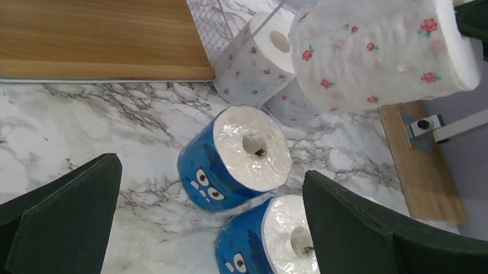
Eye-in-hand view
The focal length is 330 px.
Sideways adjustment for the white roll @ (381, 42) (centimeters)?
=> 12.2 centimeters to the right to line up with the white roll @ (381, 42).
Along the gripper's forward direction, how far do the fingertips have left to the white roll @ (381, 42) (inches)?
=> Looks like 4.9 inches.
